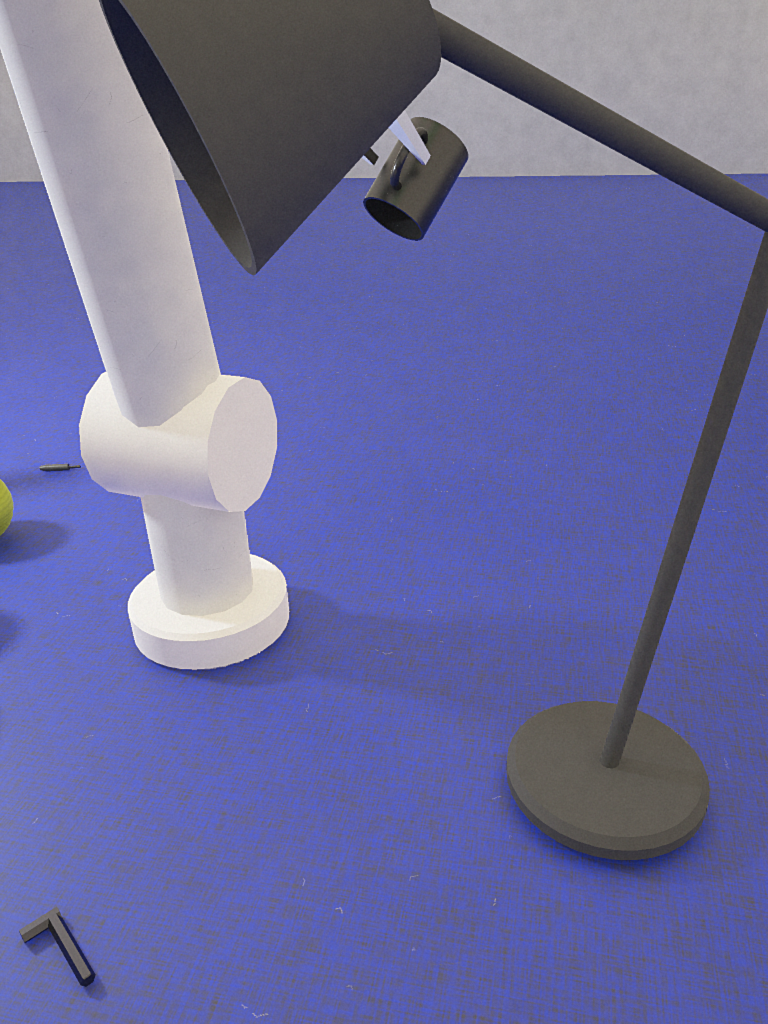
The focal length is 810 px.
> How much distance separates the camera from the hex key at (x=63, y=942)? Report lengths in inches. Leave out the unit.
16.7
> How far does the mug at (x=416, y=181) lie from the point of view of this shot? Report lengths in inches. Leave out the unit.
35.5
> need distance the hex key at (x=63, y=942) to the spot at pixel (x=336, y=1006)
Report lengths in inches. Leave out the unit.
5.8
